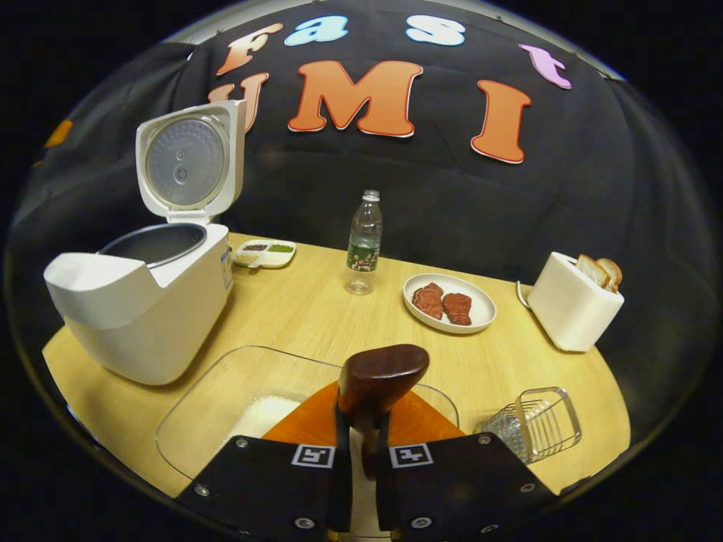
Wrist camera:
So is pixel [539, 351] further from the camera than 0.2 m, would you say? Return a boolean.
true

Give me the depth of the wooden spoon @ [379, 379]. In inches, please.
About 3.0 in from the camera.

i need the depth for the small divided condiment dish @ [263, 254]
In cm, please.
That's 60.9 cm.

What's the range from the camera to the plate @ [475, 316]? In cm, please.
I'd say 44.5 cm.

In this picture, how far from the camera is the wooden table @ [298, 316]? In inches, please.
Roughly 16.2 in from the viewpoint.

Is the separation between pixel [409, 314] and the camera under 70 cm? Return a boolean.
true

